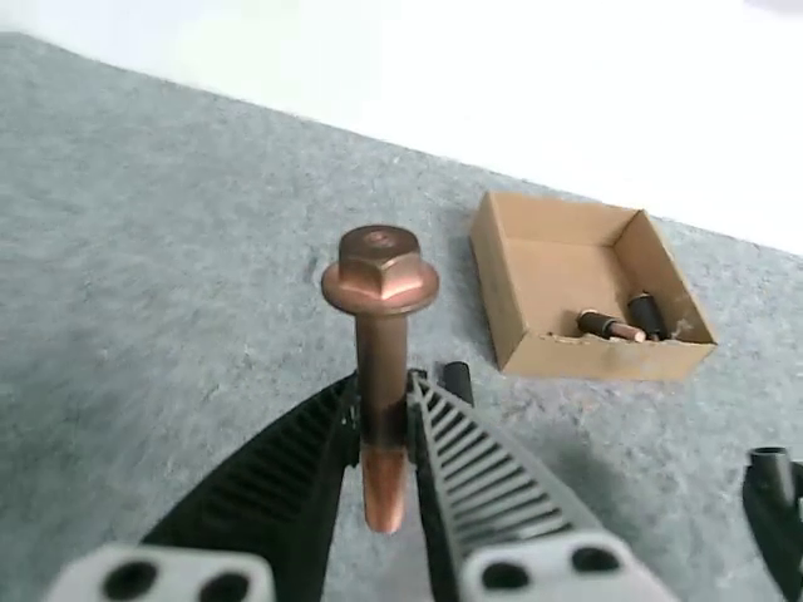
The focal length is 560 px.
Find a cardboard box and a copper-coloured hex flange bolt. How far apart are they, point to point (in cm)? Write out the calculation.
Cardboard box: pixel (556, 257), depth: about 48.0 cm
Copper-coloured hex flange bolt: pixel (600, 325), depth: about 40.4 cm
Difference across the image: about 5.5 cm
Depth difference = 48.0 - 40.4 = 7.6 cm
Distance = sqrt(difference across the image^2 + depth difference^2) = sqrt(5.5^2 + 7.6^2) = 9.4 cm
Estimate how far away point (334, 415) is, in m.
0.12
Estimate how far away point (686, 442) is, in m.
0.38
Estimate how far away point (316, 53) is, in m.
0.54
